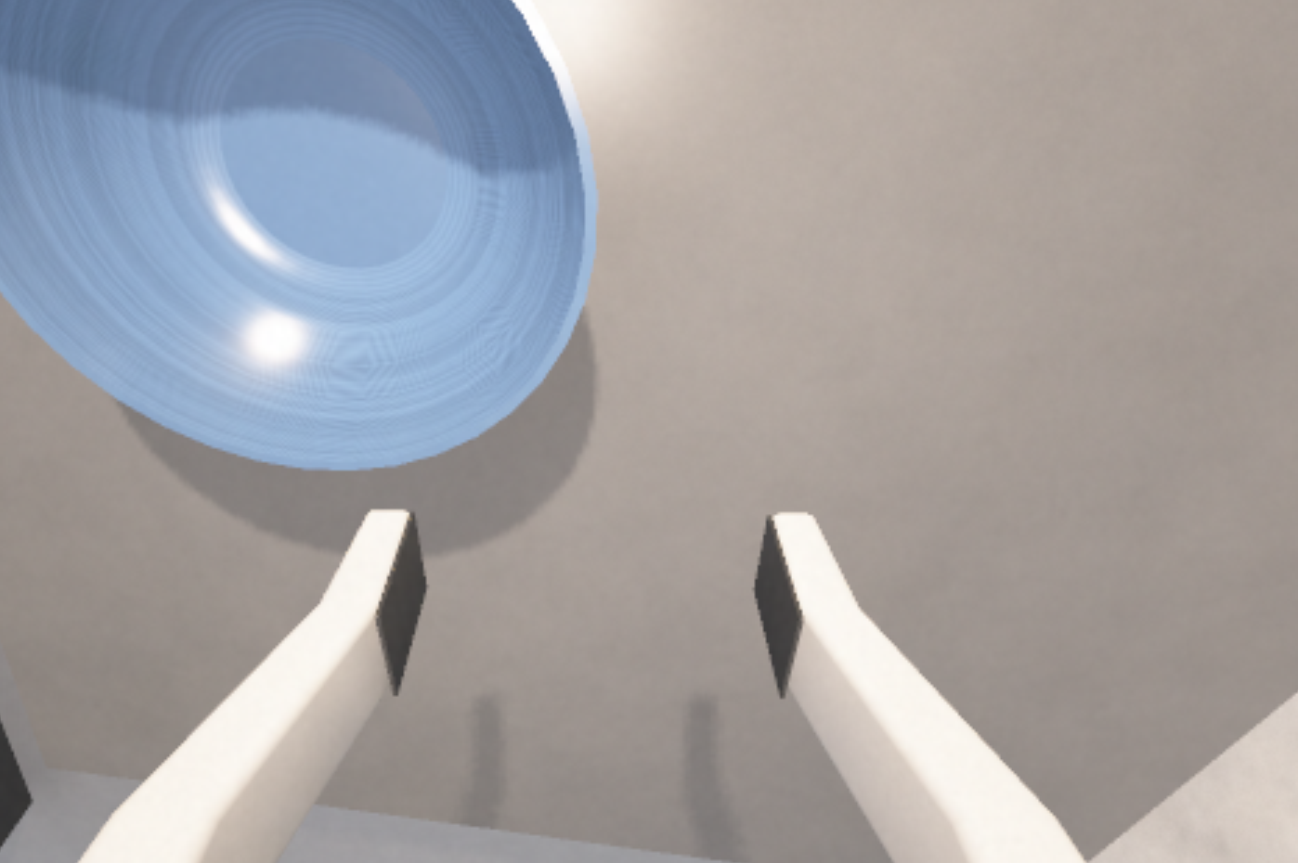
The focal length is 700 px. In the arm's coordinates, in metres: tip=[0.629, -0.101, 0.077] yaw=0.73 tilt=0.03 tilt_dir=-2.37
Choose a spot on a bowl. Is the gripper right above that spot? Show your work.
Bowl: at (249, 123)
Spot straight below the gripper: (603, 316)
Offset right in the picture ~ -0.105 m
Offset up in the picture ~ 0.062 m
Picture right, in the arm's axes = (cos(yaw), sin(yaw)) = (cos(0.73), sin(0.73)) = (0.745, 0.667)
Picture up, in the arm's axes = (-sin(yaw), cos(yaw)) = (-0.667, 0.745)
Move = offset right * picture right + offset up * picture up = -0.105 * (0.745, 0.667) + 0.062 * (-0.667, 0.745) = (-0.120, -0.024) m
Target = tip + move = (0.629, -0.101) + (-0.120, -0.024) = (0.509, -0.125) m
Length of the move = sqrt((-0.120)**2 + (-0.024)**2) = 0.122 m
Lined up (within 0.02 m)? 0.122 >= 0.02, so no
